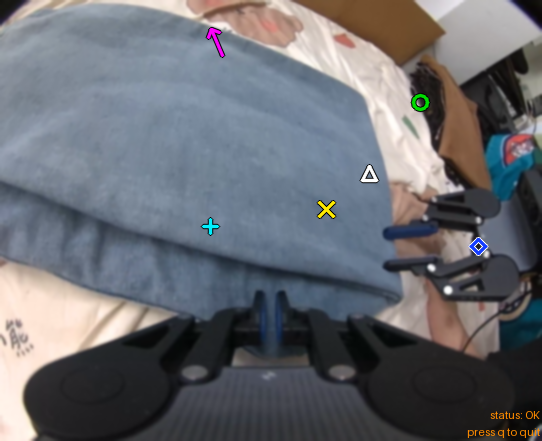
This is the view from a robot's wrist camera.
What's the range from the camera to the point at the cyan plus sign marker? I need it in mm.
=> Roughly 156 mm
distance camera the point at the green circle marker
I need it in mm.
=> Roughly 471 mm
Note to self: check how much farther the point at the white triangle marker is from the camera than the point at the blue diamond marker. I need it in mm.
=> Roughly 71 mm
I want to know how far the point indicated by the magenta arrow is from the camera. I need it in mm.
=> Roughly 202 mm
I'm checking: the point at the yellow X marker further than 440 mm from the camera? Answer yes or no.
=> No
